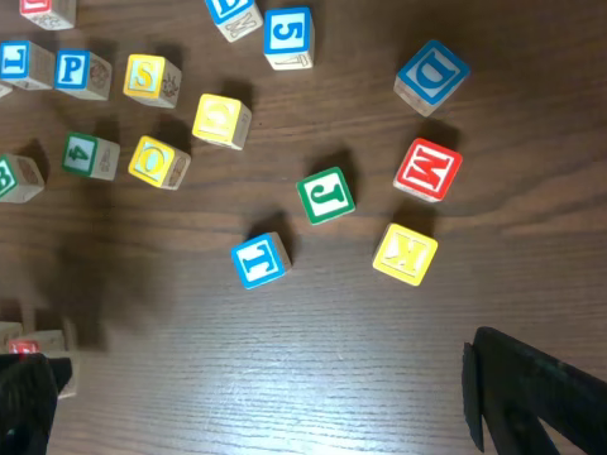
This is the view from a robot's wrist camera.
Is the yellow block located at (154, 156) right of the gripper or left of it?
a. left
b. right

a

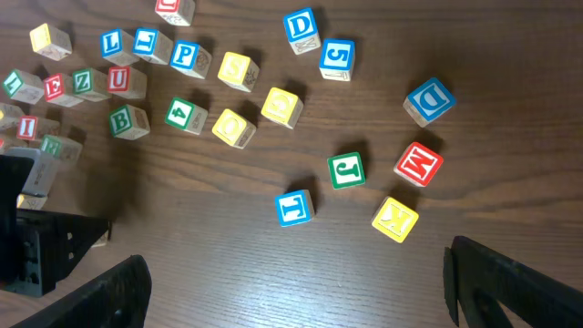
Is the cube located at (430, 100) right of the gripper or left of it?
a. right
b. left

a

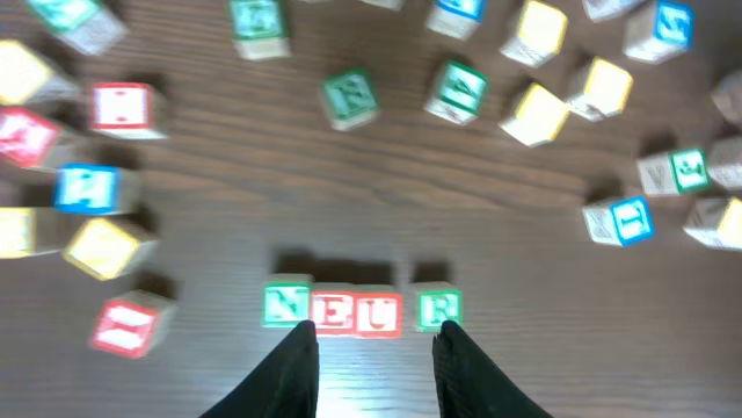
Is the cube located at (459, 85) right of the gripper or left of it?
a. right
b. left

a

